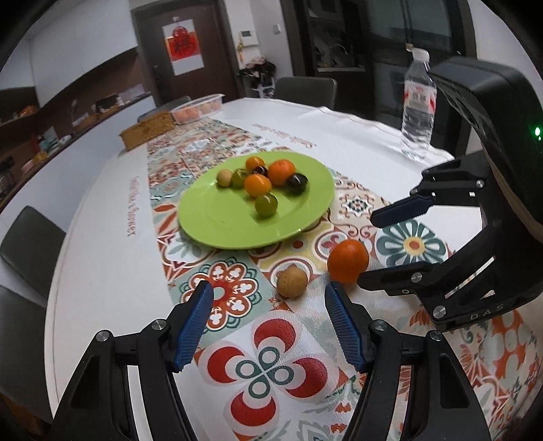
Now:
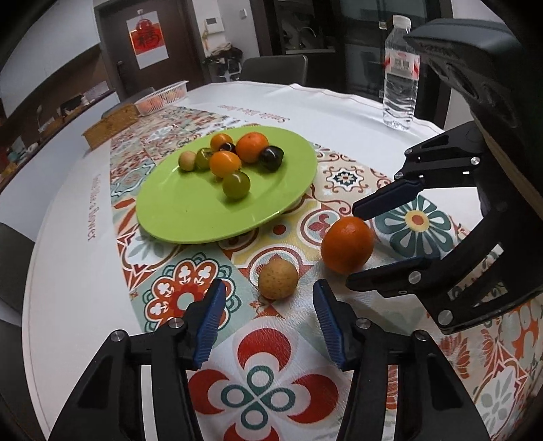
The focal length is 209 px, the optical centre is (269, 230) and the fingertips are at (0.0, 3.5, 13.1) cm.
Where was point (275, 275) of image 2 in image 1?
[290, 277]
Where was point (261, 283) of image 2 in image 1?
[279, 283]
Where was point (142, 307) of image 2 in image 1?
[178, 295]
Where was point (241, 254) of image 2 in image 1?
[265, 261]
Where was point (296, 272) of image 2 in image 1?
[306, 278]
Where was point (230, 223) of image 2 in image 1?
[258, 236]
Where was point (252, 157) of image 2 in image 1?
[280, 181]
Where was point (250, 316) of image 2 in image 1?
[268, 308]
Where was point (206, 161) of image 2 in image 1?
[242, 181]
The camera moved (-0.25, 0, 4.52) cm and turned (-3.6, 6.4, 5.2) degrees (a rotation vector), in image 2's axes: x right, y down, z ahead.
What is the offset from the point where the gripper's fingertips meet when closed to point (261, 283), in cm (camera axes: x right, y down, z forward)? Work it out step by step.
Match in image 1: (279, 283)
Lens distortion: small
With the camera's turn undone = (279, 283) rotated by (3.6, -6.4, -5.2) degrees = (260, 269)
Parallax in y = 269 - 283 = -14 px
Pixels from centre = 269 - 230 = 39 px
Depth = (focal length * move down - pixels from centre * move ahead) / parallax = (209 * 0 - 39 * 4.52) / (-14) = (0 - 176.28) / (-14) = -176.28 / (-14) = 12.6 cm
Right of the camera = (x - centre x) * depth / focal length = (261 - 269) * 12.6 / 209 = -0.5 cm
Down from the camera = (y - centre y) * depth / focal length = (283 - 230) * 12.6 / 209 = 3.2 cm
Offset = (right, down, depth) - fingertips = (-0.5, 3.2, 12.6) - (0.0, 3.5, 13.1) = (-0.5, -0.3, -0.5) cm
Would closing now pinch that exact spot? yes
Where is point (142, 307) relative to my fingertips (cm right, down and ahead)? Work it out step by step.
Match in image 1: (178, 295)
Lens distortion: too large to triangulate
Estimated depth ≈ 14.8 cm
Right of the camera ≈ -11.0 cm
Down from the camera ≈ 6.7 cm
Offset = (right, down, depth) - fingertips = (-11.0, 6.7, 14.8) - (0.0, 3.5, 13.1) = (-11.0, 3.2, 1.7) cm
Would closing now pinch that exact spot? no
